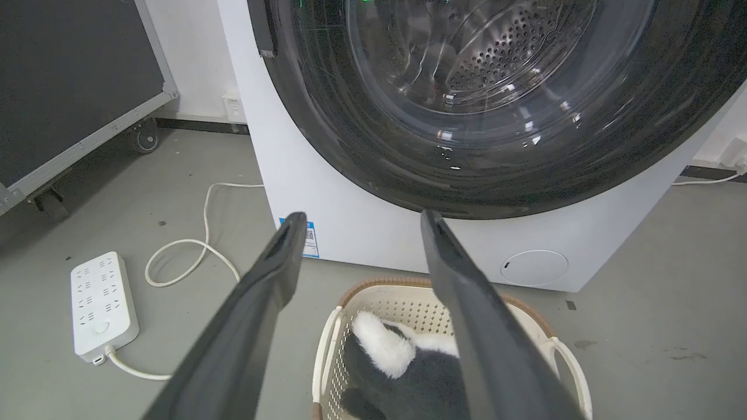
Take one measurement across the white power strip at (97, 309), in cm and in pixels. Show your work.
Real size ≈ 10.8 cm
Endpoints: (72, 315), (132, 302)
Size in the image = √((132 - 72)² + (315 - 302)²) = 61 px
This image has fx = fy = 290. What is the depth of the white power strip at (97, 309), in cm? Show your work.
Distance = focal length · real size / size in the image = 290 · 10.8 / 61 = 51.3 cm
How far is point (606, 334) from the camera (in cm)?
51.7
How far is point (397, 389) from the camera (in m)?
0.357
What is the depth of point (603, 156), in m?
0.316
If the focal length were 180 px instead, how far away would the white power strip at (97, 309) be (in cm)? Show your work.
Distance = focal length · real size / size in the image = 180 · 10.8 / 61 = 31.9 cm
